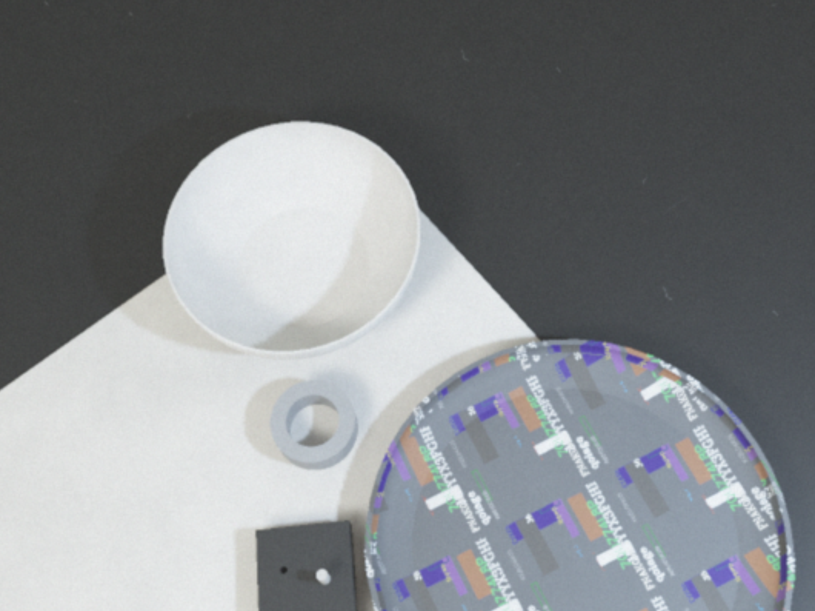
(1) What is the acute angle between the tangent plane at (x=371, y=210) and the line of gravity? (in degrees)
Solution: 52
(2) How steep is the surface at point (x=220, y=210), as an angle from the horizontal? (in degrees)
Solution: 45
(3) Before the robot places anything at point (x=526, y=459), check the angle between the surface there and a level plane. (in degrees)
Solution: 0
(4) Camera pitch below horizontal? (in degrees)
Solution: 67
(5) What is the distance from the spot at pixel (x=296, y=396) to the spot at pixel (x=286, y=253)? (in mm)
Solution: 105
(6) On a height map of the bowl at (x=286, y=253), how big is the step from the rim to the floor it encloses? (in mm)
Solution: 48
